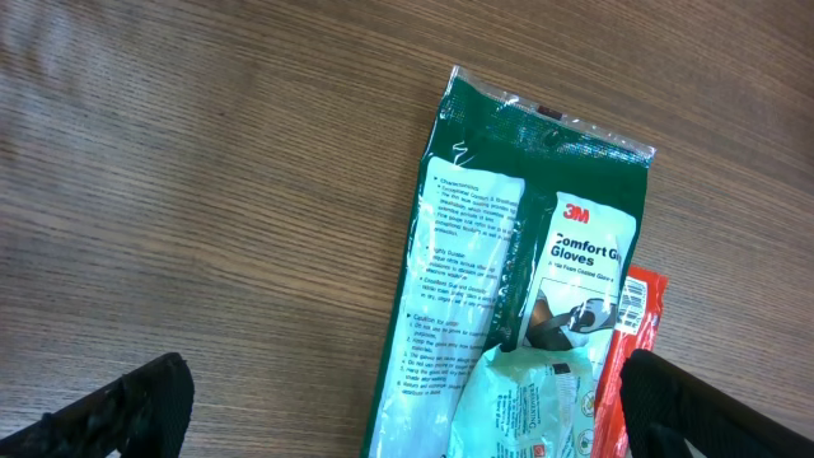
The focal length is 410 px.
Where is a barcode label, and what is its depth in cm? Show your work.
Position in the image: (634, 291)
Edges: (627, 332), (636, 280)
Size in the image = √((636 − 627)² + (332 − 280)²) = 53 px
Real size ≈ 3.0 cm
Depth = focal length × real size / size in the image = 410 × 3.0 / 53 = 23.2 cm
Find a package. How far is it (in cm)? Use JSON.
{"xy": [527, 172], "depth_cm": 21.3}
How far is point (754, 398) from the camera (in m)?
0.279
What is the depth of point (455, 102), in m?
0.206
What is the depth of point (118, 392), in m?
0.072
